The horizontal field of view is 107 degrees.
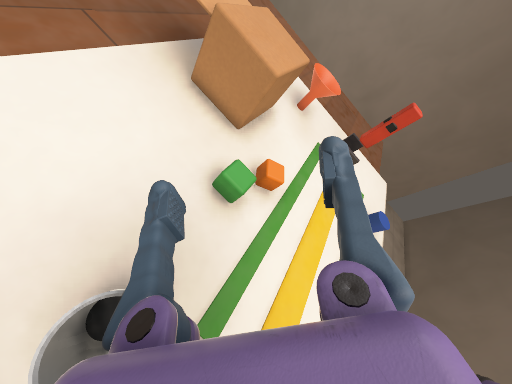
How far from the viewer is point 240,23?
27.0 centimetres

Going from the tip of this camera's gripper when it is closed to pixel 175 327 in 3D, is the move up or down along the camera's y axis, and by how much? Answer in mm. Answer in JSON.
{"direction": "down", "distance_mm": 55}

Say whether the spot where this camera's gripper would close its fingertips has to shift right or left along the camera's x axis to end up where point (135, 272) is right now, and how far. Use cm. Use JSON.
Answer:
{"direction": "left", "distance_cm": 4.4}

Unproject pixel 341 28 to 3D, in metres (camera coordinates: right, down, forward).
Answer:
(0.791, -1.512, 1.746)

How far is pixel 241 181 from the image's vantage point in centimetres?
26.9

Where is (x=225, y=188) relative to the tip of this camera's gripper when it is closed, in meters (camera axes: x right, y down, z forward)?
(-0.037, 0.006, 0.139)

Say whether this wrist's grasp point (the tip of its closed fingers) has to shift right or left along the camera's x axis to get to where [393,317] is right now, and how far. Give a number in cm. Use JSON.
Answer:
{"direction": "right", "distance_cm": 3.4}

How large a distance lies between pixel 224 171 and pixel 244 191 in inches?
1.55

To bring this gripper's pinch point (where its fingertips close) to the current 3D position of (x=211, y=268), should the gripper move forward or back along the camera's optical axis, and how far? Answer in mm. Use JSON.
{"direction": "forward", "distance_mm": 110}

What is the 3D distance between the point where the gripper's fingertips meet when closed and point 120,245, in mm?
169

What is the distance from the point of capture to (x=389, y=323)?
3.6 centimetres

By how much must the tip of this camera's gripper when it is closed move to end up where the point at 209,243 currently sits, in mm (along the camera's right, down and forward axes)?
(-56, 81, 121)

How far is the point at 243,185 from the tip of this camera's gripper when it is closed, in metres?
0.134

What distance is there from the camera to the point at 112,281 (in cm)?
18.8

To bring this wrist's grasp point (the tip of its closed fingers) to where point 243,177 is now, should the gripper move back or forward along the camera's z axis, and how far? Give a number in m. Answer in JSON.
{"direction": "forward", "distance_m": 0.139}

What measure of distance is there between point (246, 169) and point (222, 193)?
5.1cm

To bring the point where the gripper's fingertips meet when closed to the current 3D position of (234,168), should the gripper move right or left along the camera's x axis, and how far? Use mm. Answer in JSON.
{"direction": "left", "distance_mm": 24}

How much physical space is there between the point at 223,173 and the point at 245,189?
0.125 feet

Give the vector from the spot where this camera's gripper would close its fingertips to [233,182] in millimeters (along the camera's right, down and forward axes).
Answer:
(-24, -2, 127)

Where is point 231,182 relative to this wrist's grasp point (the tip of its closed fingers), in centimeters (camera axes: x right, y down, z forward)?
(-2.7, -0.2, 12.7)
